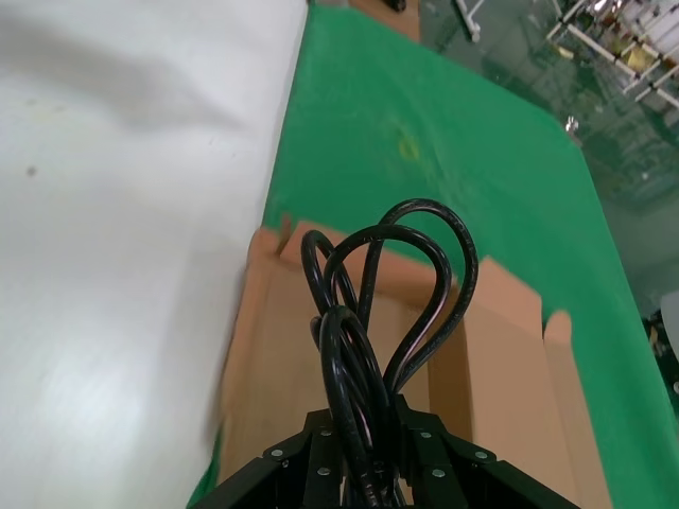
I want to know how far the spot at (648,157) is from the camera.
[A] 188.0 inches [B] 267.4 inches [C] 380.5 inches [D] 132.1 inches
[D] 132.1 inches
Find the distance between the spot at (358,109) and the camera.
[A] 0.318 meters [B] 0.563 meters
[B] 0.563 meters
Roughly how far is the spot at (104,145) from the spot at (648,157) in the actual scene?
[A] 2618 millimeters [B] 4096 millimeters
[B] 4096 millimeters
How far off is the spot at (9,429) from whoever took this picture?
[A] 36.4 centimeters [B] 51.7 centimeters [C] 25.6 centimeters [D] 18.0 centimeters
[C] 25.6 centimeters
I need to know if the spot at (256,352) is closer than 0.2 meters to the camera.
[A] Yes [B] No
[B] No
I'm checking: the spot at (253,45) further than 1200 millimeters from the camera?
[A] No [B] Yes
[A] No
